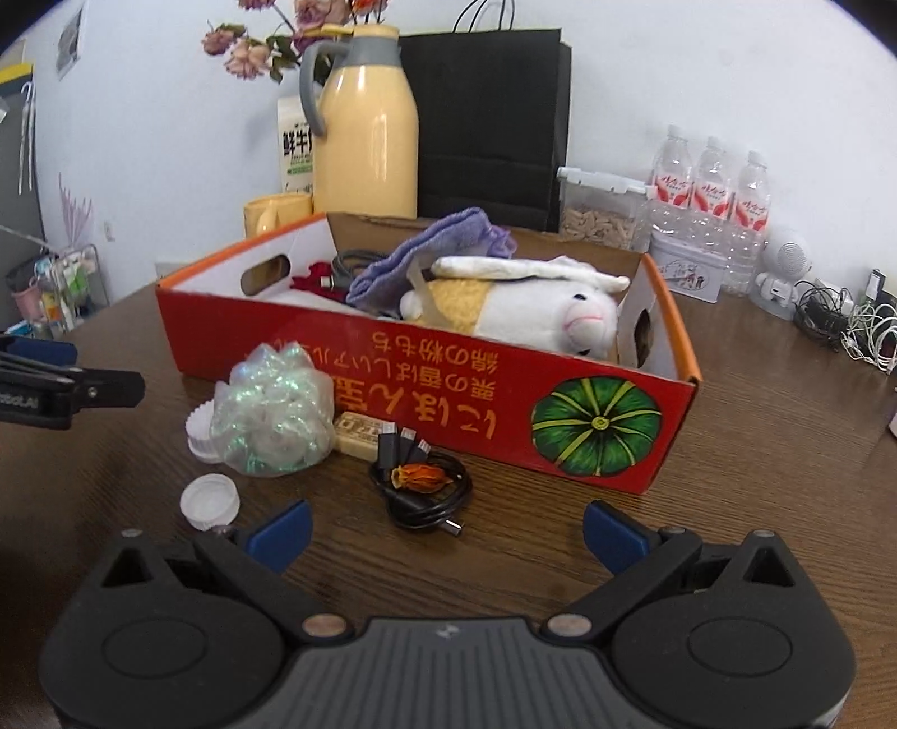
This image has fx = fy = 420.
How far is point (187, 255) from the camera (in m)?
1.00
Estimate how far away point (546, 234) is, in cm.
34.9
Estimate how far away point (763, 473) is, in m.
0.21
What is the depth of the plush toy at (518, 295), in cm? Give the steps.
Physical size ≈ 9.8 cm
Endpoints: (433, 279), (617, 315)
Apparent size = sqrt((617 - 433)^2 + (315 - 279)^2) = 187 px
Distance from the camera = focal length * physical size / apparent size = 420 * 9.8 / 187 = 22.0 cm
